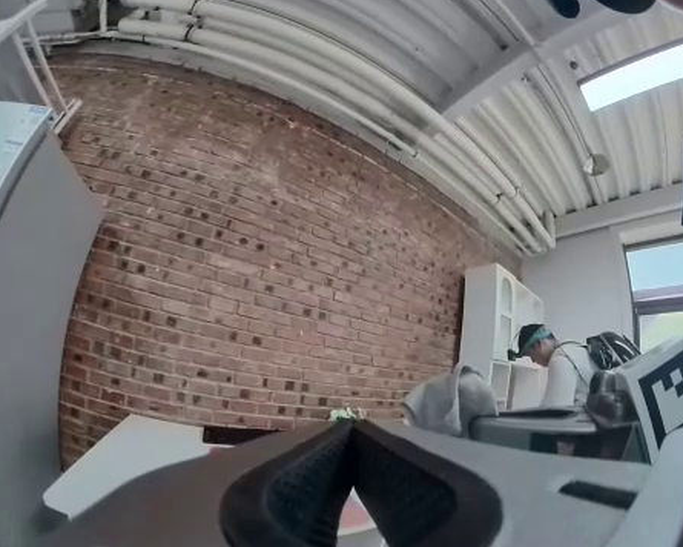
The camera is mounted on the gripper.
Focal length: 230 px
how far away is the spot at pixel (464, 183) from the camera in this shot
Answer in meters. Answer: 1.699 meters.
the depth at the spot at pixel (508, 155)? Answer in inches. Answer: 66.1 inches.
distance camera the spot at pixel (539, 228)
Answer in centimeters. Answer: 180.9 centimeters.
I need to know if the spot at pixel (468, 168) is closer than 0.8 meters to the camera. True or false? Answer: False.
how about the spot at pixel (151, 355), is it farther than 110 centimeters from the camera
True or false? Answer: False.
